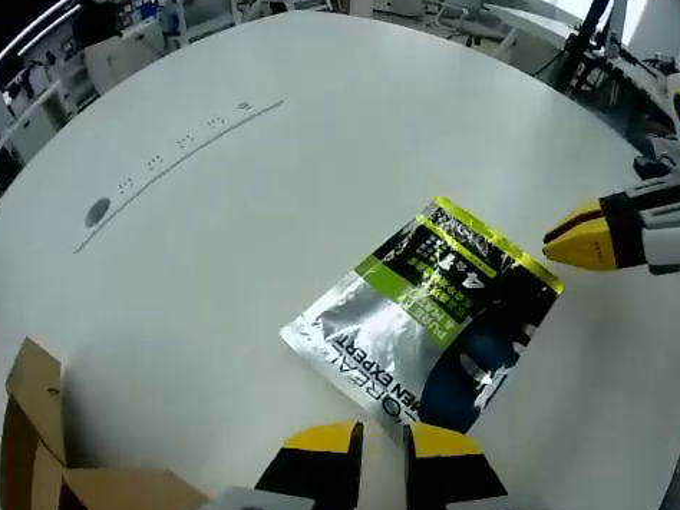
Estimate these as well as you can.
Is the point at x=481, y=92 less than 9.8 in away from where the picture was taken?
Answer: No
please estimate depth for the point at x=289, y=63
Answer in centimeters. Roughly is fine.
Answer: I'd estimate 41 cm.
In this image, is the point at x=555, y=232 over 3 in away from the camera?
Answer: Yes
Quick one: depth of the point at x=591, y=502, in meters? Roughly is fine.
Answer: 0.09 m or so.
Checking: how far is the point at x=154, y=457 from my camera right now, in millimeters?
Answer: I'd say 134 mm.
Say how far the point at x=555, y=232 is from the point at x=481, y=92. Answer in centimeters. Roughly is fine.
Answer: The distance is about 30 cm.
